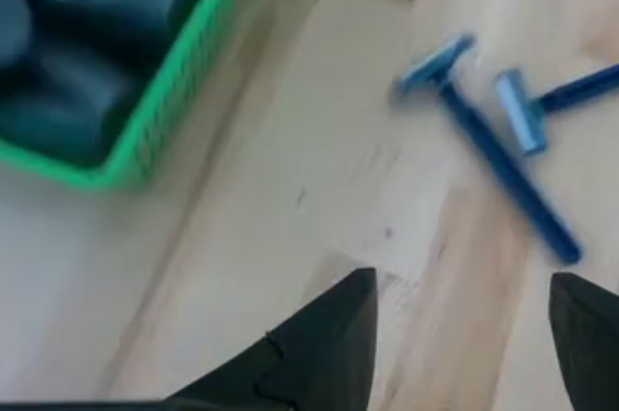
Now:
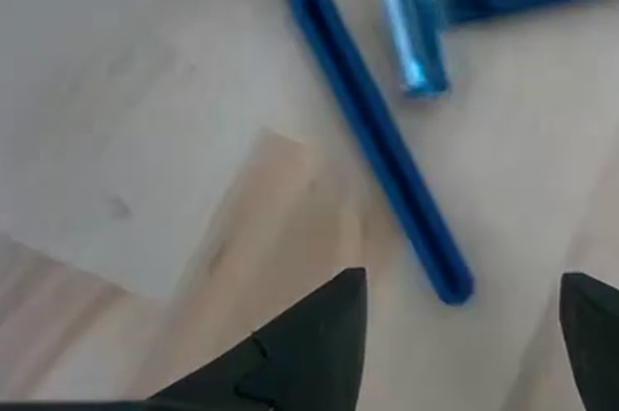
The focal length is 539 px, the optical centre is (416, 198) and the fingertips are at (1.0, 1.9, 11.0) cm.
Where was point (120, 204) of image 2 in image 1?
[385, 230]
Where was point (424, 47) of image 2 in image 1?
[532, 127]
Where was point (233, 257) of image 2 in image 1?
[448, 252]
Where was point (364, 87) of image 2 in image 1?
[504, 151]
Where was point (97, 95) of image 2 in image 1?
[365, 176]
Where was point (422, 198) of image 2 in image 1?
[545, 204]
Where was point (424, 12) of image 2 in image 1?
[530, 108]
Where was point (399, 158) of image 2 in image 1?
[527, 185]
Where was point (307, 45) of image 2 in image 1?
[469, 137]
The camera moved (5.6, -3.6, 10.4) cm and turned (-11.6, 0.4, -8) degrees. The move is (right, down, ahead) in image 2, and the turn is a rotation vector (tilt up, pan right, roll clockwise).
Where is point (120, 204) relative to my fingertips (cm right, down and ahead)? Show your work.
In image 1: (385, 230)
Lens distortion: small
Corrected for the turn = (385, 230) rotated by (11.6, -0.4, 8) degrees = (384, 116)
Shift in x = 384 − 120 = 264 px
Pixels from centre = 384 − 416 = -32 px
Depth = (focal length × move right − pixels from centre × move ahead) / shift = (539 × 5.6 − (-32) × 10.4) / 264 = (3018.4 − (-332.8)) / 264 = 3351.2 / 264 = 12.7 cm
Right of the camera = (x − centre x) × depth / focal length = (120 − 416) × 12.7 / 539 = -7.0 cm
Down from the camera = (y − centre y) × depth / focal length = (204 − 198) × 12.7 / 539 = 0.1 cm
Offset = (right, down, depth) − fingertips = (-7.0, 0.1, 12.7) − (1.0, 1.9, 11.0) = (-8.0, -1.8, 1.7) cm
Between the fingers? no
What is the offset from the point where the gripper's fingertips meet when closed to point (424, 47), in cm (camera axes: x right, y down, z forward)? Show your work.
In image 1: (532, 127)
Lens distortion: small
Corrected for the turn = (532, 127) rotated by (11.6, -0.4, 8) degrees = (550, 30)
Shift in x = 550 − 424 = 126 px
Pixels from centre = 550 − 416 = 134 px
Depth = (focal length × move right − pixels from centre × move ahead) / shift = (539 × 5.6 − 134 × 10.4) / 126 = (3018.4 − 1393.6) / 126 = 1624.8 / 126 = 12.9 cm
Right of the camera = (x − centre x) × depth / focal length = (424 − 416) × 12.9 / 539 = 0.2 cm
Down from the camera = (y − centre y) × depth / focal length = (47 − 198) × 12.9 / 539 = -3.6 cm
Offset = (right, down, depth) − fingertips = (0.2, -3.6, 12.9) − (1.0, 1.9, 11.0) = (-0.8, -5.5, 1.9) cm
Between the fingers? no
